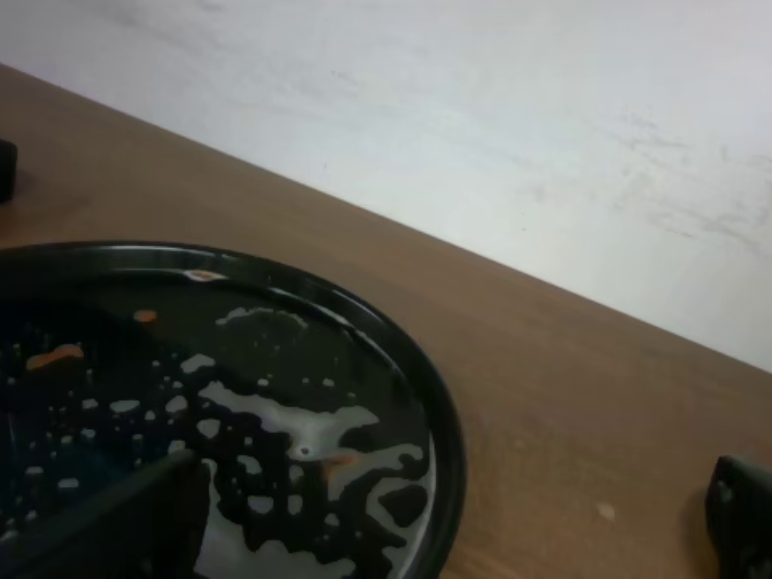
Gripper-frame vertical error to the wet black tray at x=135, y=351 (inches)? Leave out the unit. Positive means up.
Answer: -4.2
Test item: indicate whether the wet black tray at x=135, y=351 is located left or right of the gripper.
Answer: left
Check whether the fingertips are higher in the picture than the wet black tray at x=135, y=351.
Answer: no
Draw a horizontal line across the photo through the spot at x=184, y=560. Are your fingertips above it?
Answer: yes
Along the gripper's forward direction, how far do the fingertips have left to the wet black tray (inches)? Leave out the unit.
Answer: 8.6
